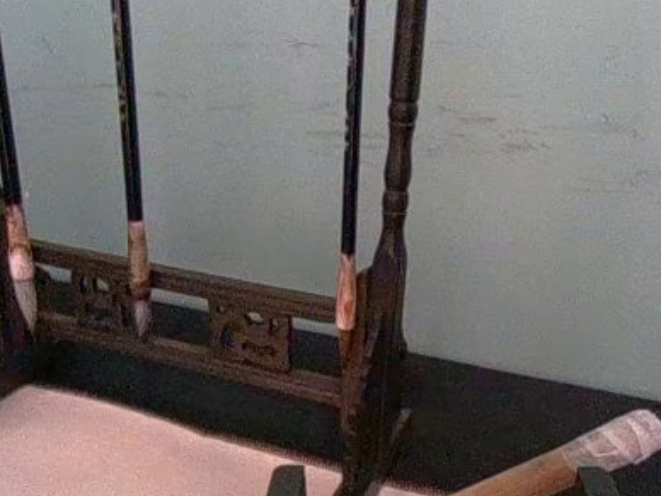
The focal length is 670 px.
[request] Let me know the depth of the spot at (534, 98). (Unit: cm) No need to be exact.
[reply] About 42 cm
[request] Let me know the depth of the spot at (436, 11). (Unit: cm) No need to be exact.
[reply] About 43 cm
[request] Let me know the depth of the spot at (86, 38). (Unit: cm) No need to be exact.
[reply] About 56 cm
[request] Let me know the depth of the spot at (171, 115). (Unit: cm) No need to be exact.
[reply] About 54 cm
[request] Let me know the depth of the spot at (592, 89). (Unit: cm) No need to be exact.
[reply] About 41 cm
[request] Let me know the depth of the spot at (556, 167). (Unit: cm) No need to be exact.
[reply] About 43 cm
